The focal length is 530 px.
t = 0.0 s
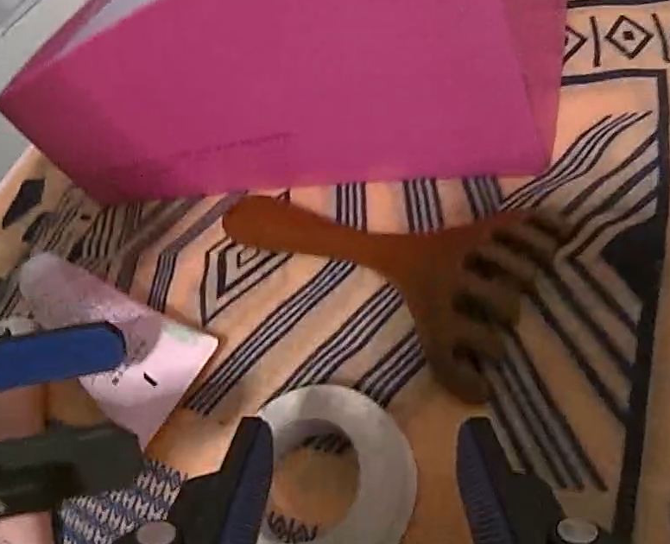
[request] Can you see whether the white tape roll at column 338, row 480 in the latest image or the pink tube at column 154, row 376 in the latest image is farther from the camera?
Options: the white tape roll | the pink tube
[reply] the pink tube
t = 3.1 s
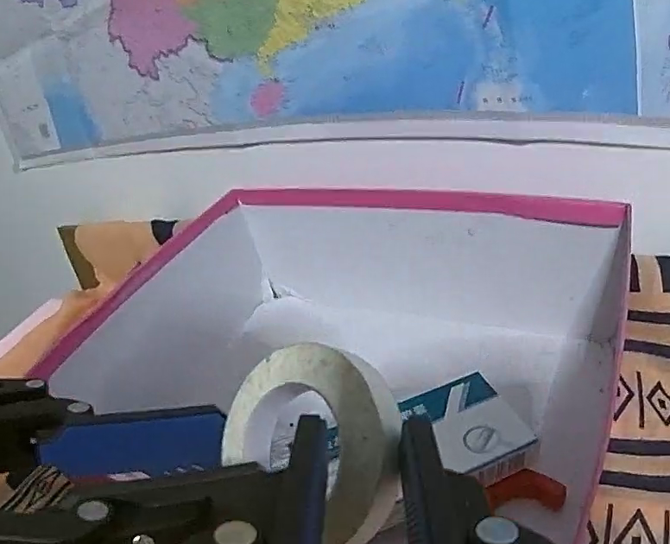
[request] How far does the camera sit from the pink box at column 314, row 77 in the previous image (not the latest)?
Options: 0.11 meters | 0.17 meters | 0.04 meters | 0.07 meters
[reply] 0.17 meters
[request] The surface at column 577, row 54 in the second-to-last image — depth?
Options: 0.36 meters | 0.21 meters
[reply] 0.21 meters
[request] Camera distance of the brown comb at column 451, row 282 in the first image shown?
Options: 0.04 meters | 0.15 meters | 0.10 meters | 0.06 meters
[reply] 0.15 meters
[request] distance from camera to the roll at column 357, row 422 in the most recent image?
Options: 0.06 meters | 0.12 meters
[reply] 0.12 meters
